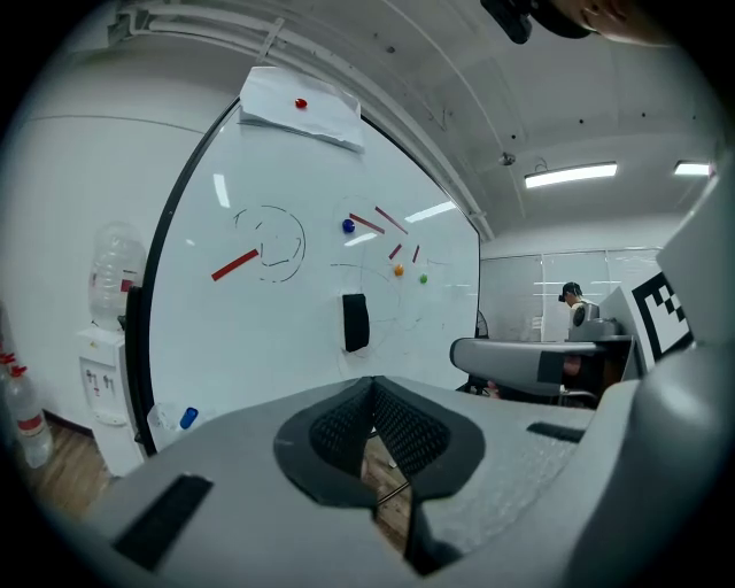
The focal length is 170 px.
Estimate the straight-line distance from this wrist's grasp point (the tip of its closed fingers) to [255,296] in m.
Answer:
0.238

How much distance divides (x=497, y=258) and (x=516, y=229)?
2.139ft

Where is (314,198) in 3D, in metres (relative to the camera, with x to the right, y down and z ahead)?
(-0.108, -0.187, 0.307)

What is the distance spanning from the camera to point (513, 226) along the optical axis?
2.471 meters

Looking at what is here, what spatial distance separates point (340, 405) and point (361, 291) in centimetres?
30.8

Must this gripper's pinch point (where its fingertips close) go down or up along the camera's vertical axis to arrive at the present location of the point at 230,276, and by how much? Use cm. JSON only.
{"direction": "up", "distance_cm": 7.9}

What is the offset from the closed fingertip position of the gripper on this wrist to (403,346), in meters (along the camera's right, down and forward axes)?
(0.089, 0.096, 0.359)

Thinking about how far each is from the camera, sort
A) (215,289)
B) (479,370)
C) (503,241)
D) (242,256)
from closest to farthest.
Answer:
(479,370)
(215,289)
(242,256)
(503,241)

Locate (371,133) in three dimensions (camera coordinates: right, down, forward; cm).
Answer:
(0.7, -46.8, 40.3)

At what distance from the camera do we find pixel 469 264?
0.799 meters

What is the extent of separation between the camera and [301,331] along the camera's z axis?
29.5 centimetres

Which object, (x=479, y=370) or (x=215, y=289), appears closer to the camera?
(x=479, y=370)

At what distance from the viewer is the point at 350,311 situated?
0.326 meters

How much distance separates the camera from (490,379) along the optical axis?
94mm

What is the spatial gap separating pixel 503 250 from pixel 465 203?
1.330 meters

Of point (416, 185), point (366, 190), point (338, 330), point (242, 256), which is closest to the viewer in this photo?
point (242, 256)

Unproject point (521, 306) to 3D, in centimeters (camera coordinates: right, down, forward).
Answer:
(255.2, 21.8, 234.2)

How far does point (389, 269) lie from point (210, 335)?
1.286ft

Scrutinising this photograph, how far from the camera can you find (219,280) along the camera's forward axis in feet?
0.699

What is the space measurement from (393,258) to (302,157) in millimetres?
314

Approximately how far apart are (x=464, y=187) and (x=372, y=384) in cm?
236.6

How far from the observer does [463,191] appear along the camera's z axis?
5.796 feet

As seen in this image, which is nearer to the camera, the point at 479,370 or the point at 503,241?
the point at 479,370

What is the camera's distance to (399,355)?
0.457m

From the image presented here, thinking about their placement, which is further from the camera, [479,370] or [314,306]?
[314,306]

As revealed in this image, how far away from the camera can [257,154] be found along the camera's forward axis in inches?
9.14

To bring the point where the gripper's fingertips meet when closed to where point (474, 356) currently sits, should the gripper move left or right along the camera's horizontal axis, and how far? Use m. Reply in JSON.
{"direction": "right", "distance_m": 0.065}
